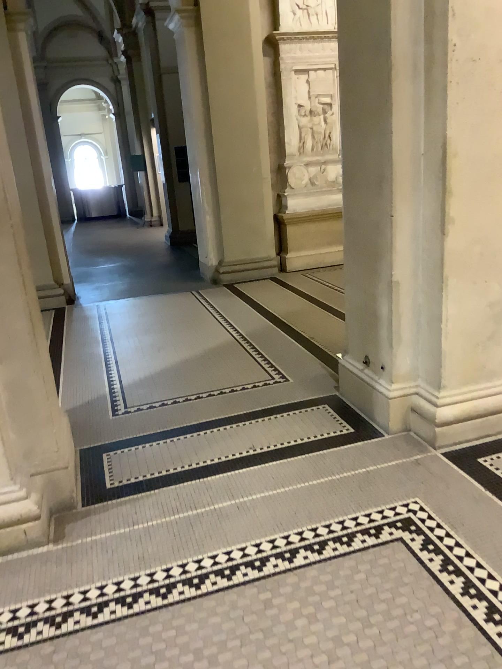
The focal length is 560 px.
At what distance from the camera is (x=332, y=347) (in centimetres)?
451

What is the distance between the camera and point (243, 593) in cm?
201

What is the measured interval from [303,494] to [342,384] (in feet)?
3.54

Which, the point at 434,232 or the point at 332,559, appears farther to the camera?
the point at 434,232

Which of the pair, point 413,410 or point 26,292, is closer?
point 26,292

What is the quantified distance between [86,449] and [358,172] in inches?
84.6

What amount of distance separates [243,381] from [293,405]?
1.77ft

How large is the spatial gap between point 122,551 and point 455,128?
7.73ft

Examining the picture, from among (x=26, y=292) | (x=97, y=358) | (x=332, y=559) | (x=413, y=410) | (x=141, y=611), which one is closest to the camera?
(x=141, y=611)

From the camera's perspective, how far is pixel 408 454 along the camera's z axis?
2.81 metres

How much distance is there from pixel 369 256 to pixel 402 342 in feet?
1.62

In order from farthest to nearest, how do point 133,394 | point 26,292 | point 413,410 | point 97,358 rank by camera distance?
1. point 97,358
2. point 133,394
3. point 413,410
4. point 26,292

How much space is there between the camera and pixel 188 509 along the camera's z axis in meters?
2.53

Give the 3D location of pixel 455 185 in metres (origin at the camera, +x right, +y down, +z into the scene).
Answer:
(0.96, -0.66, 2.61)

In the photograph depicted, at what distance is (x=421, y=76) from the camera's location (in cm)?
254

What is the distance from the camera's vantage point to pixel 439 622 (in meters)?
1.83

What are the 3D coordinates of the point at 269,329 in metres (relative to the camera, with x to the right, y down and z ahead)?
(0.17, 0.02, 4.94)

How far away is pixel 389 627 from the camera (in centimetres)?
182

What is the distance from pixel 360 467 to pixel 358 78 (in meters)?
1.94

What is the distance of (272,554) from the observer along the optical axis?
219cm

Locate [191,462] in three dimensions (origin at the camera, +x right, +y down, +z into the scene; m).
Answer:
(-0.31, 0.71, 2.93)

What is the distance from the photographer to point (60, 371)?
173 inches
